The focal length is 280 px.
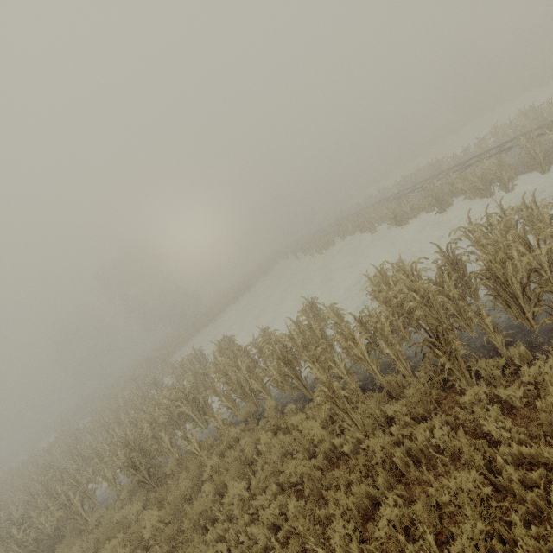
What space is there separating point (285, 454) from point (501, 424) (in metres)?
4.70

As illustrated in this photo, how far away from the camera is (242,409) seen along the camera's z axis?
9.10 meters

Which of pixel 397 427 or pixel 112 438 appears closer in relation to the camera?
pixel 397 427

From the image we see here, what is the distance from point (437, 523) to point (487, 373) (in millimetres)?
2541

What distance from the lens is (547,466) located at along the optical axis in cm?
369

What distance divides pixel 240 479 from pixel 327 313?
247 inches

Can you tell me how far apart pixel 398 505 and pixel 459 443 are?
1.29 metres

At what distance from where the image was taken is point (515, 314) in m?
5.66

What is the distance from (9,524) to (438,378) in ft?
63.2

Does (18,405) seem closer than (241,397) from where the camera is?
No

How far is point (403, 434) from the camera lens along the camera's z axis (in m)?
5.27

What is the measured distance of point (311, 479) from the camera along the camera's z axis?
18.5ft

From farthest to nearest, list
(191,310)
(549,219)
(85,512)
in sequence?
(191,310), (85,512), (549,219)

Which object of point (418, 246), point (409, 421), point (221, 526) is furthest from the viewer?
point (418, 246)

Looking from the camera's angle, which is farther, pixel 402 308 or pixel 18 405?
pixel 18 405

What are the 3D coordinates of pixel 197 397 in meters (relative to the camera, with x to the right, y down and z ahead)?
(-3.28, 5.03, 11.46)

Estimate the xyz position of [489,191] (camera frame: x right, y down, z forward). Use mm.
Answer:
(9870, -3944, 12812)

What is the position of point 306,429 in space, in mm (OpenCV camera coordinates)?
(701, 3605, 6500)

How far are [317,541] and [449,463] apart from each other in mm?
2554
